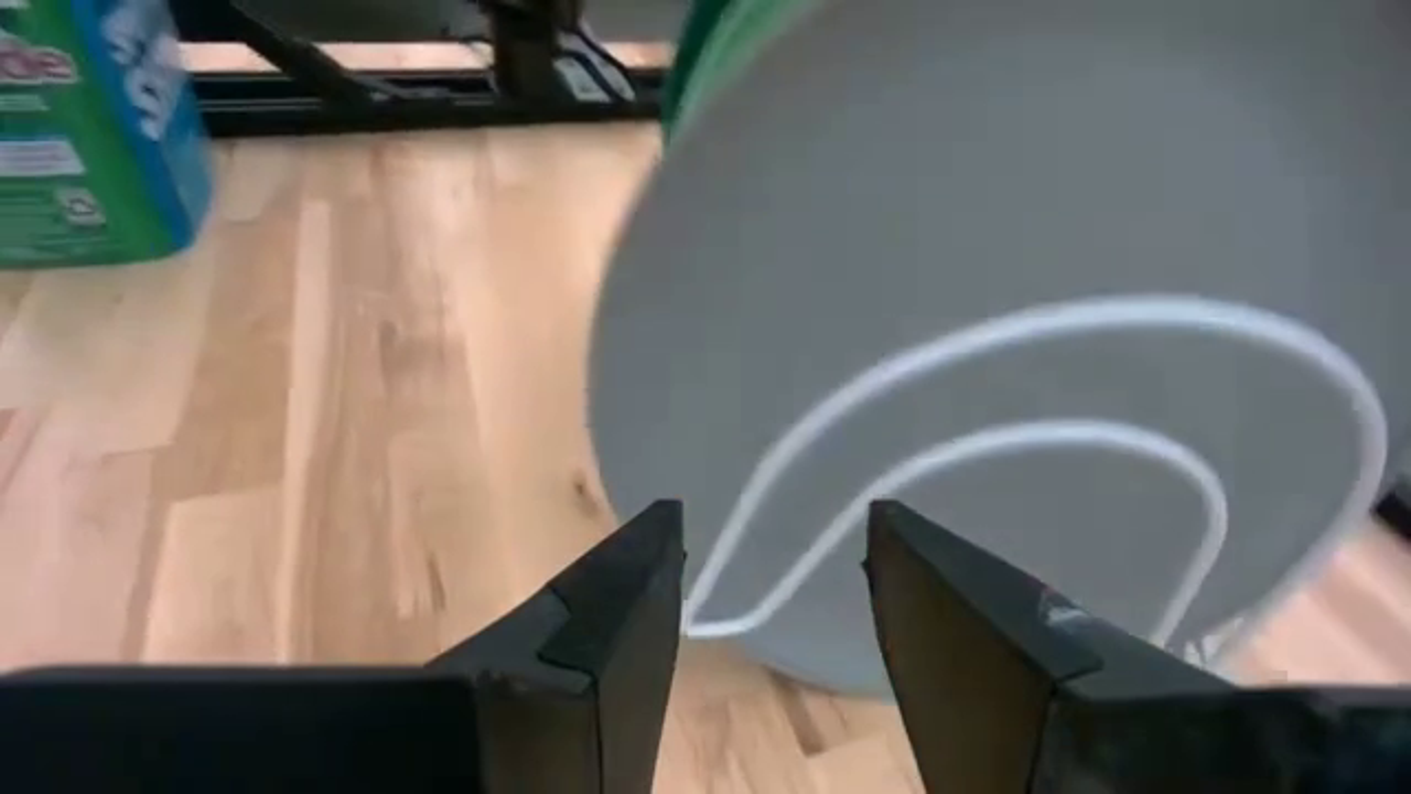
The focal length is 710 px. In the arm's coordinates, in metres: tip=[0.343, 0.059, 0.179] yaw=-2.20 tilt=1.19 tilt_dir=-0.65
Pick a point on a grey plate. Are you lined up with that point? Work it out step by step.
Grey plate: at (993, 290)
Where the gripper would land if it went straight down: below the image
Error right in the image ~ 0.063 m
Error up in the image ~ 0.087 m
Image right, in the arm's axes = (cos(yaw), sin(yaw)) = (cos(-2.20), sin(-2.20)) = (-0.589, -0.808)
Image up, in the arm's axes = (-sin(yaw), cos(yaw)) = (0.808, -0.589)
Move = error right * image right + error up * image up = 0.063 * (-0.589, -0.808) + 0.087 * (0.808, -0.589) = (0.033, -0.102) m
Goal = tip + move = (0.343, 0.059) + (0.033, -0.102) = (0.376, -0.043) m
Distance to move = sqrt(0.033**2 + (-0.102)**2) = 0.107 m
Lined up (within 0.02 m)? 0.107 >= 0.02, so no
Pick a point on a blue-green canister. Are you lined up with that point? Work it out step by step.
Blue-green canister: at (100, 111)
Where the gripper would land if it went straight down: below the image
Error right in the image ~ -0.312 m
Error up in the image ~ 0.284 m
Image right, in the arm's axes = (cos(yaw), sin(yaw)) = (cos(-2.20), sin(-2.20)) = (-0.589, -0.808)
Image up, in the arm's axes = (-sin(yaw), cos(yaw)) = (0.808, -0.589)
Move = error right * image right + error up * image up = -0.312 * (-0.589, -0.808) + 0.284 * (0.808, -0.589) = (0.413, 0.085) m
Goal = tip + move = (0.343, 0.059) + (0.413, 0.085) = (0.756, 0.144) m
Distance to move = sqrt(0.413**2 + 0.085**2) = 0.422 m
Lined up (within 0.02 m)? 0.422 >= 0.02, so no
